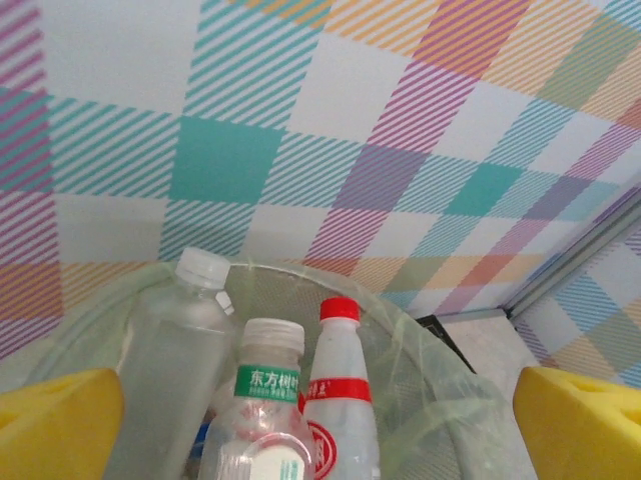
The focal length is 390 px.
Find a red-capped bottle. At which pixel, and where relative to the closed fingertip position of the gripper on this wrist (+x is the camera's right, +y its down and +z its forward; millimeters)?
[342, 400], offset (17, 67, 159)

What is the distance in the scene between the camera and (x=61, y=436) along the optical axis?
0.072 metres

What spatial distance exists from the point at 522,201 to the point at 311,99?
0.398 metres

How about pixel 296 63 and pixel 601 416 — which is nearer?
pixel 601 416

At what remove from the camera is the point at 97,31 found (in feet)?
0.793

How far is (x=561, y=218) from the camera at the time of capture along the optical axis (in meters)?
0.664

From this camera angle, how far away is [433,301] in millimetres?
737

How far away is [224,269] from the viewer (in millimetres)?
245

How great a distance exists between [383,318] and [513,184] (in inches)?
13.62

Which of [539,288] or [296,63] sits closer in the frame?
[296,63]

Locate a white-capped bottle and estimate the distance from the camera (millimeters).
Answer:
(185,350), 227 millimeters

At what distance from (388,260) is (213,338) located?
377 millimetres

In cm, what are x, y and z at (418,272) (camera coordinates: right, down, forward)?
(16.5, 5.0, 62.9)

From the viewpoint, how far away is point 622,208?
27.57 inches

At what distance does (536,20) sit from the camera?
345mm

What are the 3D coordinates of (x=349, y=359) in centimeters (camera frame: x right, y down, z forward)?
(2.4, 8.1, 27.0)

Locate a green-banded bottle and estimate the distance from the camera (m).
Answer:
(265, 384), 0.231 m

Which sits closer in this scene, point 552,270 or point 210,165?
point 210,165

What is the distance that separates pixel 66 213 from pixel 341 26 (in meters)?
0.271

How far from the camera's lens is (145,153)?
314 millimetres
